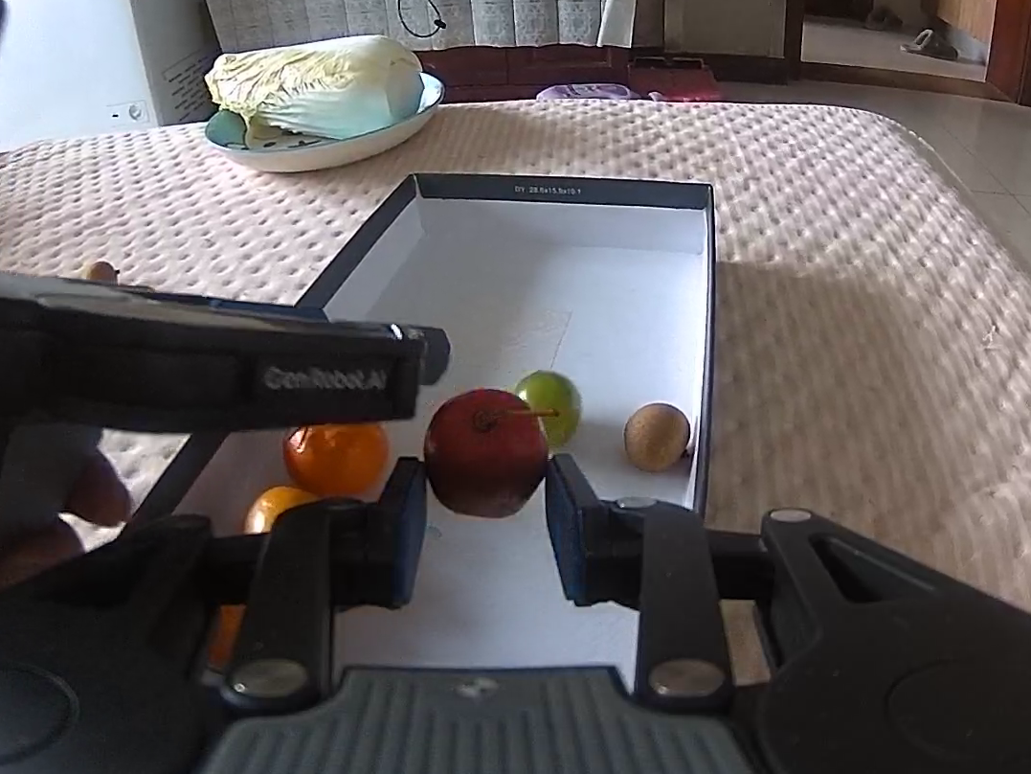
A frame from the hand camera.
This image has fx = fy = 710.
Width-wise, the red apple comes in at 25 millimetres.
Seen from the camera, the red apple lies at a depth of 134 millimetres.
